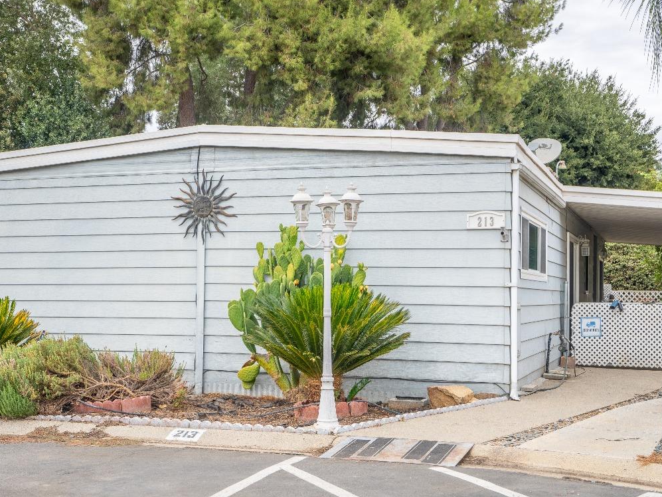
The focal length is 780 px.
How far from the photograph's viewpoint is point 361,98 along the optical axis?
20248 millimetres

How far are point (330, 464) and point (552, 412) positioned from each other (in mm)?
3020

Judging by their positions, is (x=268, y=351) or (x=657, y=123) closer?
(x=268, y=351)

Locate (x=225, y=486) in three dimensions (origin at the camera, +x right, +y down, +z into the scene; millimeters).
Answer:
(-728, 1637, 5318)

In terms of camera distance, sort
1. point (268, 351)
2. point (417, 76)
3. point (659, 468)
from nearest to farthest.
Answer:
point (659, 468), point (268, 351), point (417, 76)

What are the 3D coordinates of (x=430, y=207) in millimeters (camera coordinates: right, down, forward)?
(1153, -471, 8985)

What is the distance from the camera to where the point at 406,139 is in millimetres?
9012

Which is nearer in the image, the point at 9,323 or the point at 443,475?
the point at 443,475

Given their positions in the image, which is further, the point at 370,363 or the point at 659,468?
the point at 370,363

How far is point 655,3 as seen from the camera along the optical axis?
10.1 ft

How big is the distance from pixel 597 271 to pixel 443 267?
11282 millimetres

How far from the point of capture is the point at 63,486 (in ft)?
17.8

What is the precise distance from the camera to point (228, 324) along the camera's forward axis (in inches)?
380

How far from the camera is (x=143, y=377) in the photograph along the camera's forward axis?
27.9 feet

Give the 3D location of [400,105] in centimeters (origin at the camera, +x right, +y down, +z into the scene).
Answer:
(183, -377, 2063)

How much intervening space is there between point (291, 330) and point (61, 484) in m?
2.90

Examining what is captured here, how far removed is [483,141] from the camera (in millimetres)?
8662

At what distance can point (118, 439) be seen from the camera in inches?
282

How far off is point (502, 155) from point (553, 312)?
432 cm

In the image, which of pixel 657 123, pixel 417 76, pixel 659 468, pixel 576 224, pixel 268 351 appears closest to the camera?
pixel 659 468

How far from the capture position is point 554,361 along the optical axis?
1217 centimetres

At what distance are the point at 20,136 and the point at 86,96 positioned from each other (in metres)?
2.70

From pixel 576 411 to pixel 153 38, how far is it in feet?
50.6
